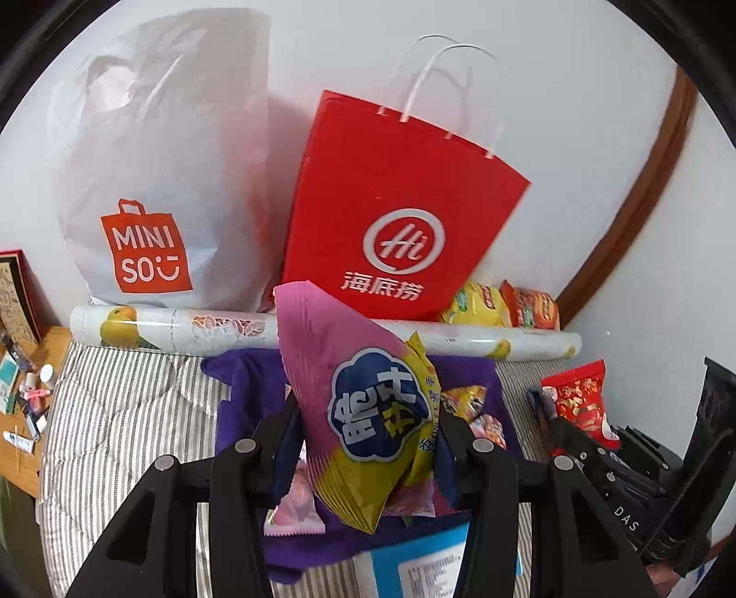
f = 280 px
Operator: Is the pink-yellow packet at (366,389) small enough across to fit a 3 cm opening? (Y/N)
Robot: N.
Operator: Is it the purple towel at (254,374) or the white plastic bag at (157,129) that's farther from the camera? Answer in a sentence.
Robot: Comparing how far the purple towel at (254,374) and the white plastic bag at (157,129) are from the camera, the farther is the purple towel.
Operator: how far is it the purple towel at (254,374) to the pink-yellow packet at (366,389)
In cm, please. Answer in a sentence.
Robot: The estimated distance from the pink-yellow packet at (366,389) to the purple towel at (254,374) is 21.8 cm.
